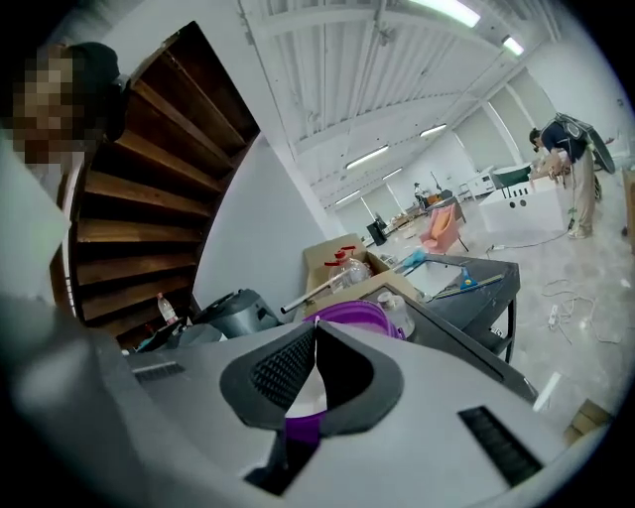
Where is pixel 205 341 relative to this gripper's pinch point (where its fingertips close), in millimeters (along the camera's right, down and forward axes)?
(-463, 341, 373)

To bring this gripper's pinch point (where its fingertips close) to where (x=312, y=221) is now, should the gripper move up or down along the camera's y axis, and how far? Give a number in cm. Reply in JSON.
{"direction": "up", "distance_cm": 31.5}

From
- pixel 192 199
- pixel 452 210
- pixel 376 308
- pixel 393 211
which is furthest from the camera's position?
pixel 393 211

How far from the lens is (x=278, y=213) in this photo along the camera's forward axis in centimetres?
144.6

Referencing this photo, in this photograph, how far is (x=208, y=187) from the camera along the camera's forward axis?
45.13 inches

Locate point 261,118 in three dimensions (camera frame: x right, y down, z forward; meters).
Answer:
(-0.514, -1.179, 1.061)

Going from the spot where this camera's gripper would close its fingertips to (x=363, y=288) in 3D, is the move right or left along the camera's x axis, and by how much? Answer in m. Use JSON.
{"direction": "right", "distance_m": 0.236}

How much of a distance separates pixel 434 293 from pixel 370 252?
1.914ft

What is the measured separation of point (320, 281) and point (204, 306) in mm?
1418

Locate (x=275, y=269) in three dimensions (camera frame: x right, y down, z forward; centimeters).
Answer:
(-42.8, 21.4, 145.9)

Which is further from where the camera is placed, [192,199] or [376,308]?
[192,199]

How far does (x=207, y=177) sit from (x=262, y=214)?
654mm

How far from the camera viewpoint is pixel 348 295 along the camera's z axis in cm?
71.2

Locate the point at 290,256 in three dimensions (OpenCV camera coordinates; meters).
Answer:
(-0.275, 0.084, 1.463)

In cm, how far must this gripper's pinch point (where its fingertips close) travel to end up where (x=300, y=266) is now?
138.1

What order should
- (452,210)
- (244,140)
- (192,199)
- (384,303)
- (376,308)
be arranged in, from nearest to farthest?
(376,308)
(384,303)
(192,199)
(244,140)
(452,210)

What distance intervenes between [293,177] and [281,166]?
17.2 cm

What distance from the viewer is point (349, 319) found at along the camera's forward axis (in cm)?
19.9

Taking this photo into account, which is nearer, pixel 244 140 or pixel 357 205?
pixel 244 140

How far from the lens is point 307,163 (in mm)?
2603

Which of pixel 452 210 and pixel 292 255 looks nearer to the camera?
pixel 292 255

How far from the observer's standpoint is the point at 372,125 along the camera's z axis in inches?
88.79

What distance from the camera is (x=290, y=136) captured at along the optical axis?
4.951 ft

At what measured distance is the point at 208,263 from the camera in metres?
1.410

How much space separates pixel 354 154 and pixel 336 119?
1466mm

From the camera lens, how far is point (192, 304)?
4.761 feet

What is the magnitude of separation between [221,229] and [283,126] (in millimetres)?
1263
